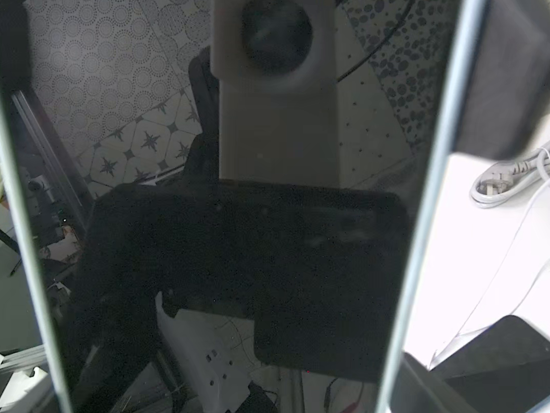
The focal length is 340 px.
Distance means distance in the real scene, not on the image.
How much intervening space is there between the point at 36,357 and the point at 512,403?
34.38 inches

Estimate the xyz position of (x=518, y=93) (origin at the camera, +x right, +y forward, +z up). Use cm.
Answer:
(3.0, 4.5, 1.3)

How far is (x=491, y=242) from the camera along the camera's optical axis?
19.03 inches

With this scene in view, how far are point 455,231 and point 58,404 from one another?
528 millimetres

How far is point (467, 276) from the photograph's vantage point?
0.468m

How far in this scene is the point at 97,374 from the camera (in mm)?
86

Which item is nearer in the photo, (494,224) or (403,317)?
(403,317)

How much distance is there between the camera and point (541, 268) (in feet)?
1.431

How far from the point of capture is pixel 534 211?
483 mm

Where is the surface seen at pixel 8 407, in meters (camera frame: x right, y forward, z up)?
(-0.560, 0.680, -0.390)

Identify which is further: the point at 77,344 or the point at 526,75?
the point at 77,344

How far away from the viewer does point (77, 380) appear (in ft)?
0.272

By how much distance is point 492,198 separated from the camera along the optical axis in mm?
491

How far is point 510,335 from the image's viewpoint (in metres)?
0.400

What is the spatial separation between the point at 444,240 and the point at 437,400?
47.5 cm

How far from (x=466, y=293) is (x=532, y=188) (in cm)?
17.2
